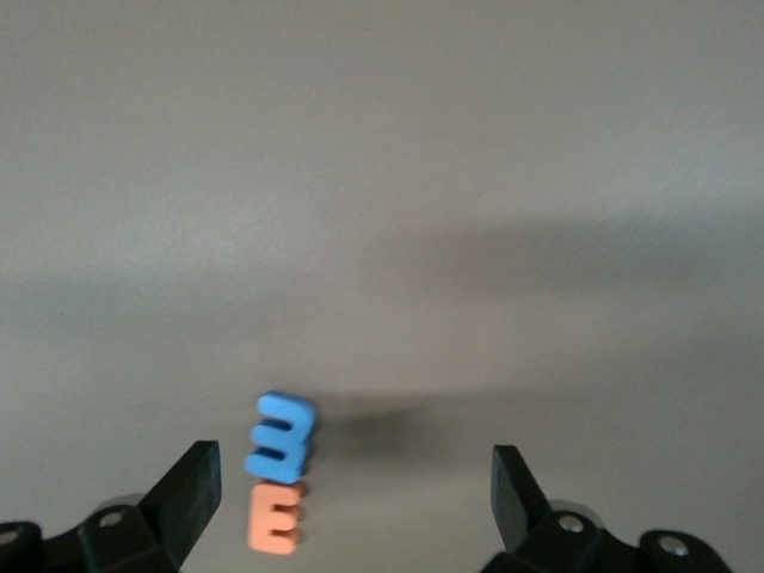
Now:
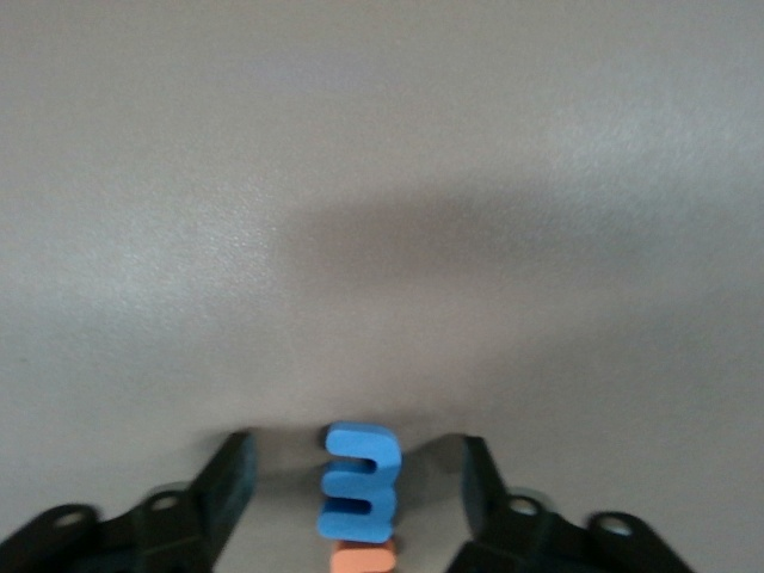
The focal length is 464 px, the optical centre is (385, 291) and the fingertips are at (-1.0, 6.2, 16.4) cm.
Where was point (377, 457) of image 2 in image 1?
[293, 420]
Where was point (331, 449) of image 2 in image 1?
[260, 409]
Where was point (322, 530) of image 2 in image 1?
[247, 469]
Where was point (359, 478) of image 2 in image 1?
[278, 434]
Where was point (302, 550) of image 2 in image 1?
[232, 480]
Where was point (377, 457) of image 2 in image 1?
[293, 420]
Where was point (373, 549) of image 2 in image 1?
[282, 487]
